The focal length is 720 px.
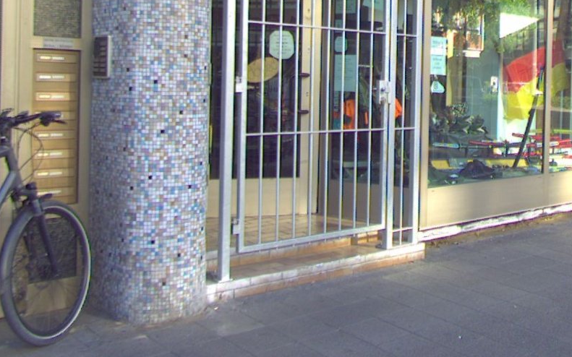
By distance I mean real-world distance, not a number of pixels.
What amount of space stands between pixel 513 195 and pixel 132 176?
363 cm

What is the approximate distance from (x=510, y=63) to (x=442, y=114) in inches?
35.6

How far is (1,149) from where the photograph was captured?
3640 mm

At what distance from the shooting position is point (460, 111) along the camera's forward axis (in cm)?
781

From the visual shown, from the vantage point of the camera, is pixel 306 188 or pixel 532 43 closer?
pixel 306 188

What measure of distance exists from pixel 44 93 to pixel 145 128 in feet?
2.24

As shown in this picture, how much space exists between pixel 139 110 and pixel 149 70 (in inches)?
8.6

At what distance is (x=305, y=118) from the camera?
598cm

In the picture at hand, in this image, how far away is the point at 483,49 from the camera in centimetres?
773

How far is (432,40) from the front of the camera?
551 cm

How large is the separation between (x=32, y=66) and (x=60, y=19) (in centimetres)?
30

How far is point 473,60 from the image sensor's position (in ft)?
25.8

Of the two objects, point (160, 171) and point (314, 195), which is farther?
point (314, 195)

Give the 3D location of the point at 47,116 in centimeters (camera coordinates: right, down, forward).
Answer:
(-139, -36, 442)

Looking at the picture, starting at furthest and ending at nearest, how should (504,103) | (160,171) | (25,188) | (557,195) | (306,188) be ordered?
1. (504,103)
2. (557,195)
3. (306,188)
4. (160,171)
5. (25,188)

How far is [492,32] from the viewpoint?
761 centimetres

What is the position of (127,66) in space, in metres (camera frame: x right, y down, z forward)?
(-0.88, -0.62, 4.15)

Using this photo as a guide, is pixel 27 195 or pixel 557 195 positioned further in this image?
pixel 557 195

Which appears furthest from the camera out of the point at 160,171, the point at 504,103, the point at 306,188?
the point at 504,103

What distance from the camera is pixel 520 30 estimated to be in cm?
770

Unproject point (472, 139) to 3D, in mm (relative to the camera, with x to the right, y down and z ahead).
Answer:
(1888, -375, 7096)

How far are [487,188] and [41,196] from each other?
358 centimetres

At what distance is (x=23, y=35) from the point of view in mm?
4242
